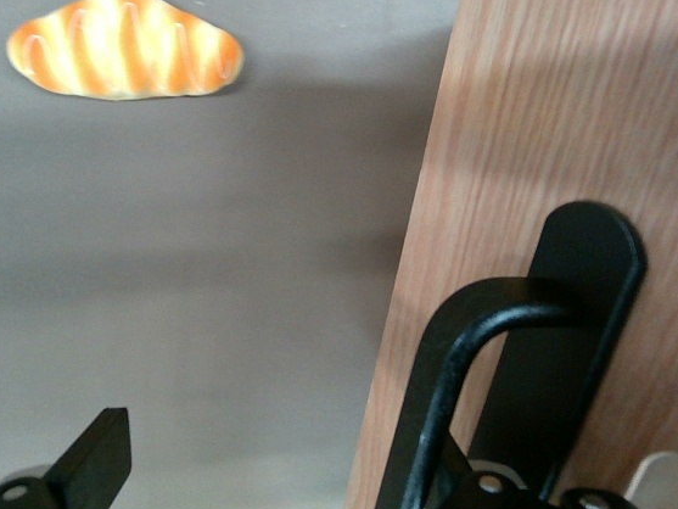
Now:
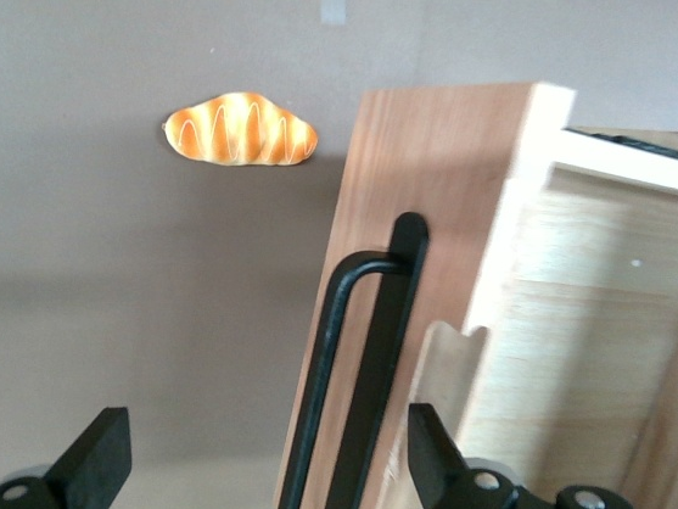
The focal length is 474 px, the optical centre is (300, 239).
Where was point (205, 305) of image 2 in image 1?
[121, 286]
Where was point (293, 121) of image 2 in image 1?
[197, 28]
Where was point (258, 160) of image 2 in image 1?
[153, 89]
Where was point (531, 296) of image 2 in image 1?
hidden
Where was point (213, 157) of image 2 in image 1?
[84, 89]
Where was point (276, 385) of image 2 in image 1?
[231, 380]
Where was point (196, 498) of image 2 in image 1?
[149, 504]
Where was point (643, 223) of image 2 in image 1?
out of view
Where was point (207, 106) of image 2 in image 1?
[62, 13]
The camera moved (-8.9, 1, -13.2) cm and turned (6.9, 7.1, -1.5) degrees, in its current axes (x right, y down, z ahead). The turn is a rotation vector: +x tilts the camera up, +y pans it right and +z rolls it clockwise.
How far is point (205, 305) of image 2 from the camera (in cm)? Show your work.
Match in image 1: (121, 286)
Lens distortion: small
With the camera's turn undone = (121, 286) rotated by (-6.9, -7.1, 1.5) degrees = (44, 343)
Disparity in x = 44 - 205 = -161 px
Pixels from centre = 44 - 300 = -256 px
Depth = (focal length × move right - pixels from centre × move ahead) / disparity = (474 × (-8.9) - (-256) × (-13.2)) / (-161) = (-4218.6 - 3379.2) / (-161) = -7597.8 / (-161) = 47.2 cm
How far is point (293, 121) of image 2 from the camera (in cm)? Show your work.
Match in image 1: (197, 28)
Lens distortion: small
With the camera's turn undone = (197, 28) rotated by (-6.9, -7.1, 1.5) degrees = (145, 84)
Disparity in x = 145 - 293 = -148 px
Pixels from centre = 145 - 300 = -155 px
Depth = (focal length × move right - pixels from centre × move ahead) / disparity = (474 × (-8.9) - (-155) × (-13.2)) / (-148) = (-4218.6 - 2046) / (-148) = -6264.6 / (-148) = 42.3 cm
